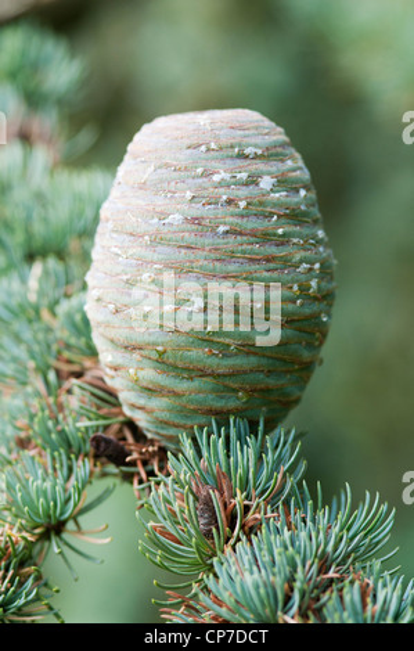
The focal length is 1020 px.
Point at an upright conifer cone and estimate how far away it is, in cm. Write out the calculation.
Position in the image: (201, 251)
Opposite edges: (201, 425), (223, 110)
Size in the image = √((223 - 201)² + (425 - 110)²) = 316 px
True size ≈ 7.1 cm
Distance from the camera = focal length × true size / size in the image = 1020 × 7.1 / 316 = 22.9 cm
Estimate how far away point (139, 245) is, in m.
0.229
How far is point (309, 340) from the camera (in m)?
0.236
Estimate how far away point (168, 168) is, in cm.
23.0
